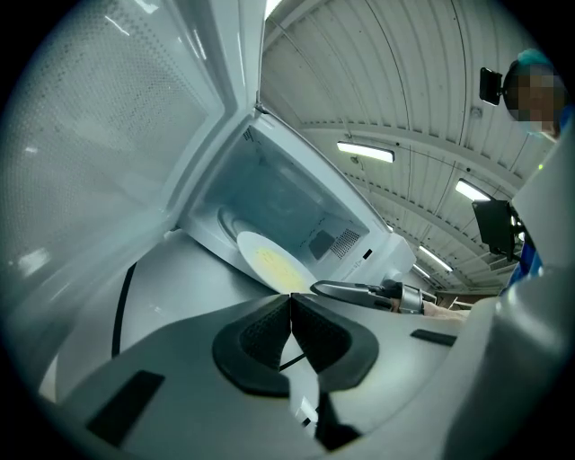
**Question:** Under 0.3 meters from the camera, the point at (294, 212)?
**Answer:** No.

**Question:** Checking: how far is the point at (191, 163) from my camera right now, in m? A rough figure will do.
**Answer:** 0.14 meters.

